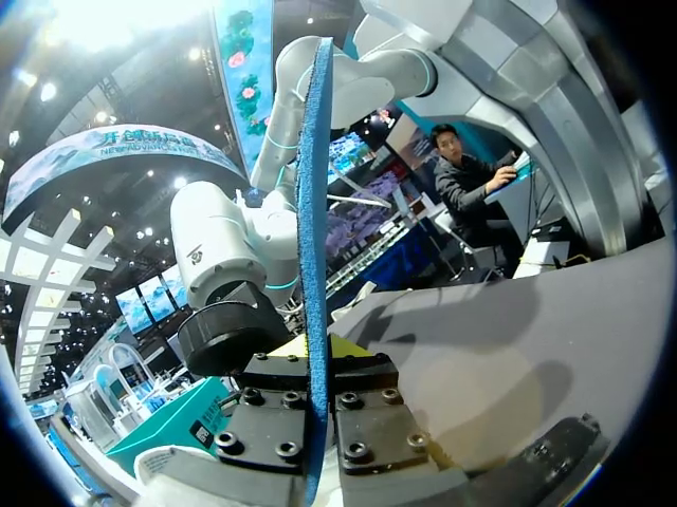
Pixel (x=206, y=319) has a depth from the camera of 13 cm.
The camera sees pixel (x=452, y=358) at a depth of 24 cm.
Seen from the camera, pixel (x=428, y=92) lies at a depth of 38 cm.
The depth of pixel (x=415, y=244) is 256 cm.
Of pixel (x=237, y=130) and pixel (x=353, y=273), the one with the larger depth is pixel (x=237, y=130).
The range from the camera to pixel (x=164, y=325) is 455 cm.
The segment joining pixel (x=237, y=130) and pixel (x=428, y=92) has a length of 499 cm.
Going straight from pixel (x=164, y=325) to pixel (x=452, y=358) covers 657 cm.
